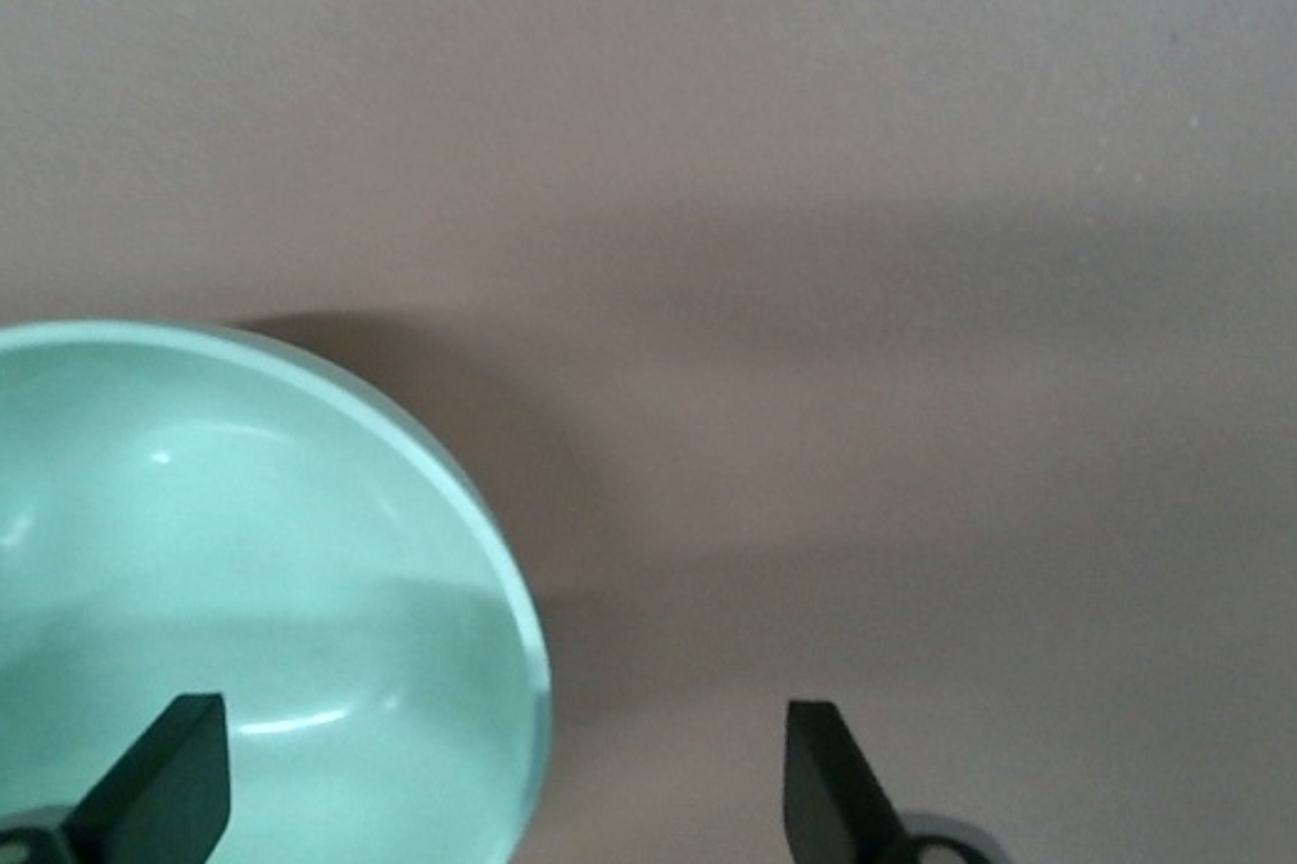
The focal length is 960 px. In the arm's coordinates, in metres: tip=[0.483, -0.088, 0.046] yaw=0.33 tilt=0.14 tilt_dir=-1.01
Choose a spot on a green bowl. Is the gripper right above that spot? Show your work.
Green bowl: pixel (129, 592)
Where the gripper would land: (516, 680)
Offset right in the image: about -0.082 m
Offset up in the image: about 0.004 m
Image right, in the arm's axes = (cos(yaw), sin(yaw)) = (cos(0.33), sin(0.33)) = (0.946, 0.324)
Image up, in the arm's axes = (-sin(yaw), cos(yaw)) = (-0.324, 0.946)
Move = offset right * image right + offset up * image up = -0.082 * (0.946, 0.324) + 0.004 * (-0.324, 0.946) = (-0.079, -0.023) m
New position = tip + move = (0.483, -0.088) + (-0.079, -0.023) = (0.404, -0.111) m
Distance to move = sqrt((-0.079)^2 + (-0.023)^2) = 0.082 m
Lined up (within 0.02 m)? 0.082 >= 0.02, so no
